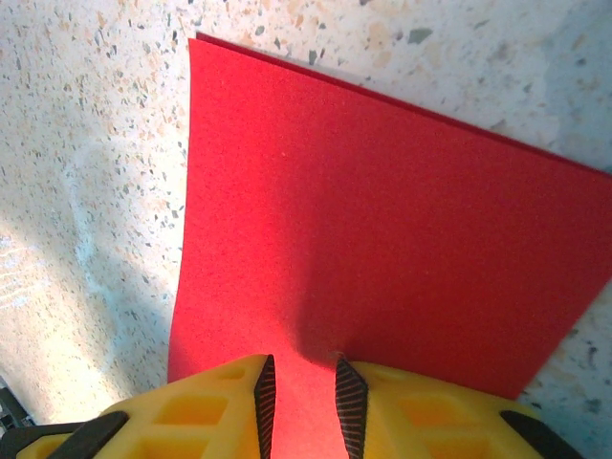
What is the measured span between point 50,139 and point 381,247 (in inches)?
6.27

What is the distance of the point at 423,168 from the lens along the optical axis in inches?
2.58

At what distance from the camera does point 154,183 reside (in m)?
0.12

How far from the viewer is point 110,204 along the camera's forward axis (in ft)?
0.47

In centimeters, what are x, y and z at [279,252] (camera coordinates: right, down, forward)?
(-0.7, 0.5, 9.3)

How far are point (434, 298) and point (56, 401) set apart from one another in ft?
1.17

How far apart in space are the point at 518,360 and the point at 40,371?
377 mm

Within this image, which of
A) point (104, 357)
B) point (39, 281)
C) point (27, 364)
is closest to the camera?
point (104, 357)

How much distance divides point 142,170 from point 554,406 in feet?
0.41

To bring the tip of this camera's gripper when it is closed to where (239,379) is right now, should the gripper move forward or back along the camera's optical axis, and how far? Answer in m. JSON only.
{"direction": "back", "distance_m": 0.017}

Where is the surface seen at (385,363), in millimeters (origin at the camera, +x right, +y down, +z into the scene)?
(17, 29, 83)

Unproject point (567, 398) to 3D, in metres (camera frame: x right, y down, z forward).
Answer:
(0.043, 0.028, 0.062)

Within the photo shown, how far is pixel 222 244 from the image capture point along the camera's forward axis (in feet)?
0.35

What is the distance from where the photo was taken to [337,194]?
0.08 meters

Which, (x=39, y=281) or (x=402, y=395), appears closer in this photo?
(x=402, y=395)

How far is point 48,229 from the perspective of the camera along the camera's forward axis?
0.648 ft

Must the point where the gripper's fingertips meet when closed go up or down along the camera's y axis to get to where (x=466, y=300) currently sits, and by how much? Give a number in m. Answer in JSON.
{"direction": "up", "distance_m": 0.022}

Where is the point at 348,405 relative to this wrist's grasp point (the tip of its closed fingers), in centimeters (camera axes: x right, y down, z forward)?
(0.8, 0.3, -1.1)

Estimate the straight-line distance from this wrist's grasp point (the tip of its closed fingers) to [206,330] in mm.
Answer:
49

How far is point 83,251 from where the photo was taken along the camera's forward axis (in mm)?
175

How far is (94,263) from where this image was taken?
17.1cm

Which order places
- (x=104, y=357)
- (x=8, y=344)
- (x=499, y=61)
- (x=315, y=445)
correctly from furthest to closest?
(x=8, y=344) → (x=104, y=357) → (x=315, y=445) → (x=499, y=61)

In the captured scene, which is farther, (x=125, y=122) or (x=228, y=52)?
(x=125, y=122)

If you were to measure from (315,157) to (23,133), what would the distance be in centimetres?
17.4

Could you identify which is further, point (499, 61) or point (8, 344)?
point (8, 344)

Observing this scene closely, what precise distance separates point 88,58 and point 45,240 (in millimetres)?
126

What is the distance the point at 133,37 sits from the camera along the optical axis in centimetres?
10.5
